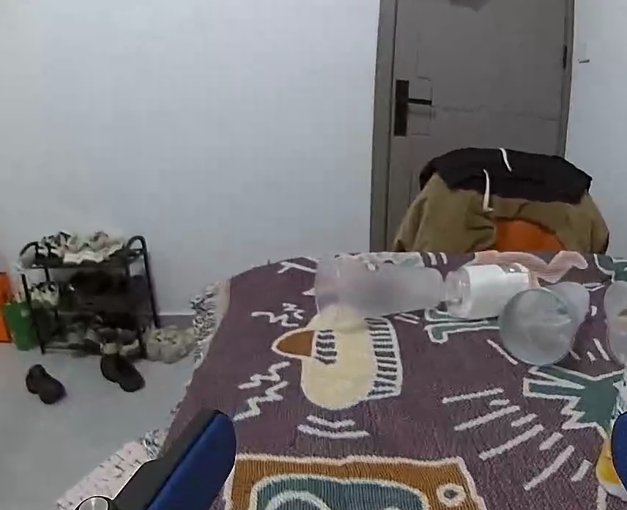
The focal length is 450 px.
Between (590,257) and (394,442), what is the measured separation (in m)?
0.544

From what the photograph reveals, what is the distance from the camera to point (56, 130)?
1.843 m

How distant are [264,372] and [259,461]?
0.440 feet

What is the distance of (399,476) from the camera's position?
30.2cm

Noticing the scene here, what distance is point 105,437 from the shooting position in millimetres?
1419

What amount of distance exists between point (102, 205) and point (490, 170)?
167.5 centimetres

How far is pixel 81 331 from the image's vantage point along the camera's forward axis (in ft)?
6.314

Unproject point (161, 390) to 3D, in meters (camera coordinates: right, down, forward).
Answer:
(-0.635, 0.525, 1.698)

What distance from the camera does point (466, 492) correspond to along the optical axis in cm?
27.8

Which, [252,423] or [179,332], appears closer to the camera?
[252,423]

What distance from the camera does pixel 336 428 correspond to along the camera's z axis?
14.36 inches

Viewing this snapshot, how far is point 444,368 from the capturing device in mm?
445

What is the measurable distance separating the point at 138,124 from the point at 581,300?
6.146ft

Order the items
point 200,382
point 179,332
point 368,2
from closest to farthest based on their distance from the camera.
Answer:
point 200,382 → point 368,2 → point 179,332

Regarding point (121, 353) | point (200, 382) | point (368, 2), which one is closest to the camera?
point (200, 382)

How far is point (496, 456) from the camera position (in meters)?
0.308

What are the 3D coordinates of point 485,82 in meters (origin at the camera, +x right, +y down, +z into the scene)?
(0.715, -0.767, 1.761)

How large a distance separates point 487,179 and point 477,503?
3.648 ft

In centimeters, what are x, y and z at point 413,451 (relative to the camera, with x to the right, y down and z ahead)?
(7.4, 15.6, 32.8)

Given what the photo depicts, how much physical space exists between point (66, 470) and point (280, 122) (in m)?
1.562

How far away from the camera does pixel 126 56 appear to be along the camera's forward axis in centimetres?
175.0

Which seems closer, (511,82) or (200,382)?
(200,382)
